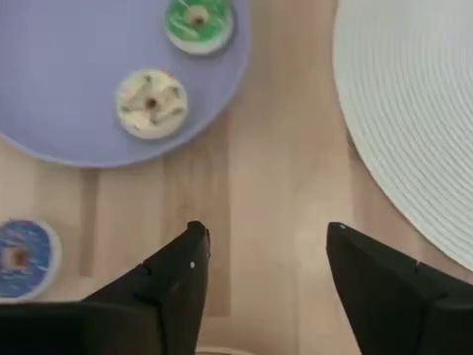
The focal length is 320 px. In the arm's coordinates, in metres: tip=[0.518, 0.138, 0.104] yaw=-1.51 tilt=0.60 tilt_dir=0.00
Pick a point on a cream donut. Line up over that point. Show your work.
Cream donut: at (151, 102)
Going straight down, the gripper lands at: (249, 244)
Offset right in the image ≈ -0.066 m
Offset up in the image ≈ 0.089 m
Image right, in the arm's axes = (cos(yaw), sin(yaw)) = (cos(-1.51), sin(-1.51)) = (0.061, -0.998)
Image up, in the arm's axes = (-sin(yaw), cos(yaw)) = (0.998, 0.061)
Move = offset right × image right + offset up × image up = -0.066 × (0.061, -0.998) + 0.089 × (0.998, 0.061) = (0.085, 0.071) m
Target = tip + move = (0.518, 0.138) + (0.085, 0.071) = (0.603, 0.209) m
Length of the move = √(0.085² + 0.071²) = 0.111 m
Already lined up (within 0.02 m)? 0.111 ≥ 0.02, so no
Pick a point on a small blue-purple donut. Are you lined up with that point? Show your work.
Small blue-purple donut: at (16, 256)
Going straight down, the gripper lands at: (249, 244)
Offset right in the image ≈ -0.141 m
Offset up in the image ≈ -0.009 m
Image right, in the arm's axes = (cos(yaw), sin(yaw)) = (cos(-1.51), sin(-1.51)) = (0.061, -0.998)
Image up, in the arm's axes = (-sin(yaw), cos(yaw)) = (0.998, 0.061)
Move = offset right × image right + offset up × image up = -0.141 × (0.061, -0.998) + (-0.009) × (0.998, 0.061) = (-0.018, 0.140) m
Target = tip + move = (0.518, 0.138) + (-0.018, 0.140) = (0.500, 0.278) m
Length of the move = √((-0.018)² + 0.140²) = 0.141 m
Lined up (within 0.02 m)? 0.141 ≥ 0.02, so no
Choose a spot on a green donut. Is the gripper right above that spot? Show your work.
Green donut: at (199, 22)
Going straight down, the gripper lands at: (249, 244)
Offset right in the image ≈ -0.037 m
Offset up in the image ≈ 0.152 m
Image right, in the arm's axes = (cos(yaw), sin(yaw)) = (cos(-1.51), sin(-1.51)) = (0.061, -0.998)
Image up, in the arm's axes = (-sin(yaw), cos(yaw)) = (0.998, 0.061)
Move = offset right × image right + offset up × image up = -0.037 × (0.061, -0.998) + 0.152 × (0.998, 0.061) = (0.149, 0.046) m
Target = tip + move = (0.518, 0.138) + (0.149, 0.046) = (0.667, 0.184) m
Length of the move = √(0.149² + 0.046²) = 0.156 m
Lined up (within 0.02 m)? 0.156 ≥ 0.02, so no
